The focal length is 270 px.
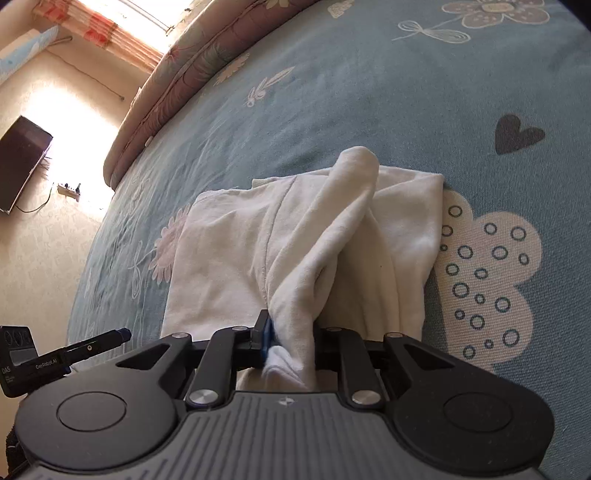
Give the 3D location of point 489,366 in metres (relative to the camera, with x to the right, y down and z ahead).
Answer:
(0.102, 0.056, 0.101)

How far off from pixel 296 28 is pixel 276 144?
46.9 cm

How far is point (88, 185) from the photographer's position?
1696 mm

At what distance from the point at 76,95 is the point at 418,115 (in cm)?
282.3

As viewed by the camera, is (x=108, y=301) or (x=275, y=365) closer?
(x=275, y=365)

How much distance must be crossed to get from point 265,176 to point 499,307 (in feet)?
0.831

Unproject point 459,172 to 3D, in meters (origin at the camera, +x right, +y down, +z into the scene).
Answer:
(0.113, -0.053, 0.148)

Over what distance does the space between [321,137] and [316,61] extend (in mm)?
201

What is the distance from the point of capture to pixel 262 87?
0.430m

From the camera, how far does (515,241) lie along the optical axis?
0.365ft

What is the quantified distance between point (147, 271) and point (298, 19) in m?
0.731

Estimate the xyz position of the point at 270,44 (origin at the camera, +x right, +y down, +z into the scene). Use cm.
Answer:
(-3.9, -54.0, 56.2)

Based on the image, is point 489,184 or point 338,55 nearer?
point 489,184

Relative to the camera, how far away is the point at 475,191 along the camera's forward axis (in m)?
0.137

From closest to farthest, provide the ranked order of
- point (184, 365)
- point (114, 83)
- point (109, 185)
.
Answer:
point (184, 365)
point (109, 185)
point (114, 83)

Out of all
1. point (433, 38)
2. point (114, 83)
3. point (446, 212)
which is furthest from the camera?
point (114, 83)

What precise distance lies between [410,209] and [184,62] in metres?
1.027

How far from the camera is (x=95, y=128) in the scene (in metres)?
1.800

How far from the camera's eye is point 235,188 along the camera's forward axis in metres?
0.330

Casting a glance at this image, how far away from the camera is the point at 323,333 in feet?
0.308

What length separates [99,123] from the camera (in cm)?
183.8

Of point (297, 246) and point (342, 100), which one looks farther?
point (342, 100)

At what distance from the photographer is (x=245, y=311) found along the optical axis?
15.9 centimetres
